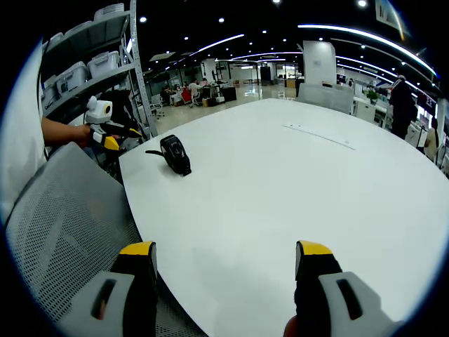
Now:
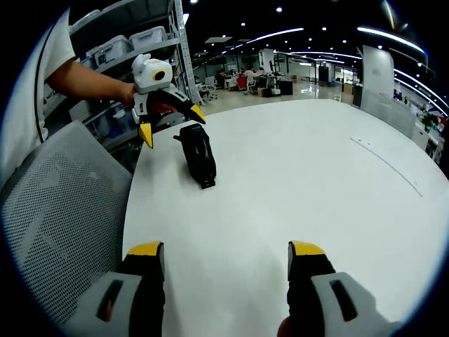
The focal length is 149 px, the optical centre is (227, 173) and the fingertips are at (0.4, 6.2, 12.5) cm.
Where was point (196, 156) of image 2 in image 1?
[177, 156]
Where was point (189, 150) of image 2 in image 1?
[171, 151]
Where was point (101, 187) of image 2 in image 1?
[102, 194]
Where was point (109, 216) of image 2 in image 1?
[116, 217]
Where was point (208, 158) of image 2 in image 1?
[184, 156]
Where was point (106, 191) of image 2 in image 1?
[107, 197]
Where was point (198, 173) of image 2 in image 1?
[179, 168]
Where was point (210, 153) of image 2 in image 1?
[184, 152]
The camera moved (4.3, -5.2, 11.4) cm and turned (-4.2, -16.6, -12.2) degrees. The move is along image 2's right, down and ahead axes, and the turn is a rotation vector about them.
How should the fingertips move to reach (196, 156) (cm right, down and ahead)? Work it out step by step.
In image 1: (177, 156)
Lens distortion: too large to triangulate
Depth: about 22.8 cm
Right of the camera = (x - centre x) * depth / focal length = (196 - 227) * 22.8 / 149 = -4.7 cm
Down from the camera = (y - centre y) * depth / focal length = (156 - 173) * 22.8 / 149 = -2.6 cm
Offset = (right, down, depth) - fingertips = (-4.7, -2.6, 22.8) - (0.4, 6.2, 12.5) = (-5.1, -8.8, 10.3) cm
Between the fingers? no
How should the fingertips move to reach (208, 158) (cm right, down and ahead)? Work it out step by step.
In image 1: (184, 156)
Lens distortion: small
With the camera's turn undone = (184, 156) rotated by (4.2, 16.6, 12.2) degrees = (233, 142)
Shift in x = 233 - 208 = 25 px
Pixels from centre = 233 - 227 = 6 px
Depth = (focal length * move right - pixels from centre * move ahead) / shift = (149 * 4.3 - 6 * 11.4) / 25 = (640.7 - 68.4) / 25 = 572.3 / 25 = 22.9 cm
Right of the camera = (x - centre x) * depth / focal length = (208 - 227) * 22.9 / 149 = -2.9 cm
Down from the camera = (y - centre y) * depth / focal length = (158 - 173) * 22.9 / 149 = -2.3 cm
Offset = (right, down, depth) - fingertips = (-2.9, -2.3, 22.9) - (0.4, 6.2, 12.5) = (-3.3, -8.5, 10.4) cm
Between the fingers? no
